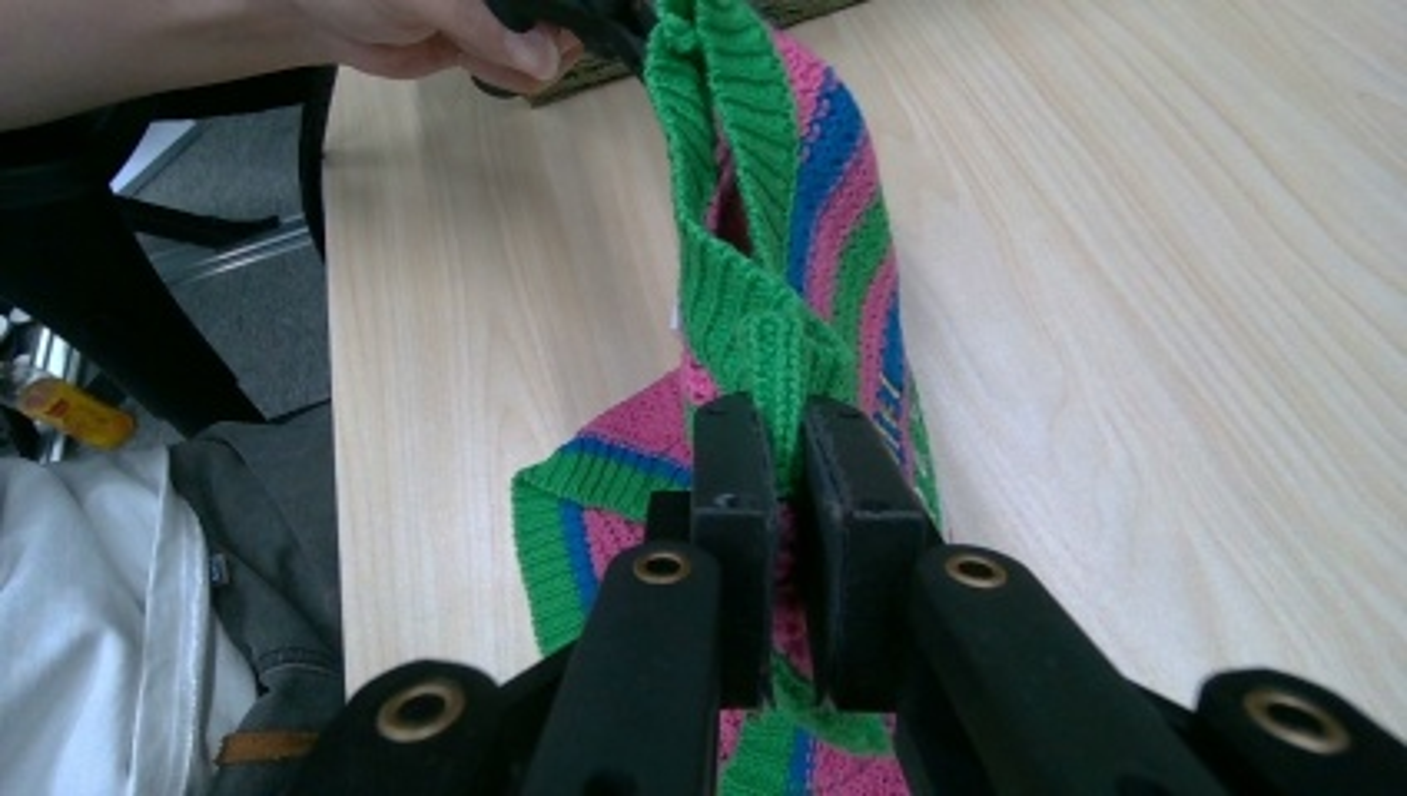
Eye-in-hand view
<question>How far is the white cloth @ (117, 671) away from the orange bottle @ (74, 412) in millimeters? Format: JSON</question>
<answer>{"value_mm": 1057}</answer>
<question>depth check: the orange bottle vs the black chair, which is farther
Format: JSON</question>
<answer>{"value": "orange bottle"}</answer>
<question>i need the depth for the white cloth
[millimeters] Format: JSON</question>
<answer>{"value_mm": 280}</answer>
